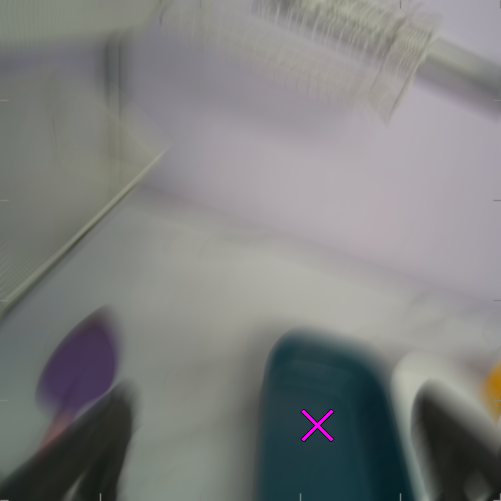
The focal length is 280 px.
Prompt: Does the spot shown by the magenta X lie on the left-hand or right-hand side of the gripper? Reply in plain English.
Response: Pretty sure it's right.

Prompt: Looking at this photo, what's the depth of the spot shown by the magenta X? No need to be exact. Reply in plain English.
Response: 36 cm or so.

